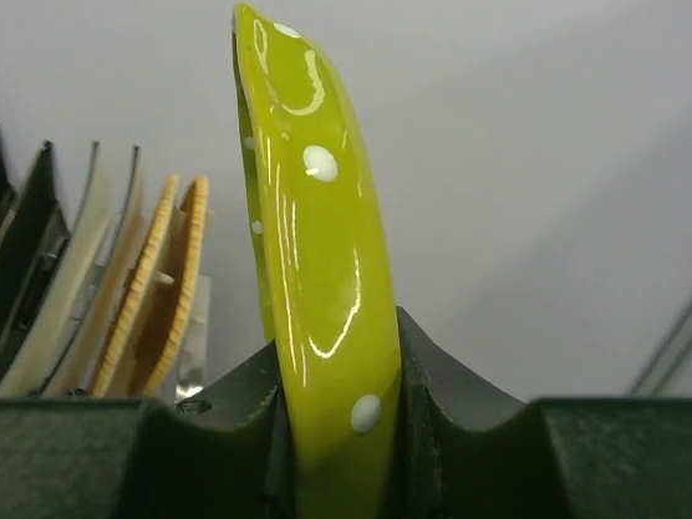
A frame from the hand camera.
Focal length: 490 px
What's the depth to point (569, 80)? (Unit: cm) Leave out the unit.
49.9
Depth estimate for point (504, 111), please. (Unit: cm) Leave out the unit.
52.6
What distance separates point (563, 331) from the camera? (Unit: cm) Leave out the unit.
62.9
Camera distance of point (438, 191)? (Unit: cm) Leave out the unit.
58.0
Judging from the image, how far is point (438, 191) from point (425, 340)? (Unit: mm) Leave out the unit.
487
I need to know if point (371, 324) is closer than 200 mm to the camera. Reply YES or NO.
YES
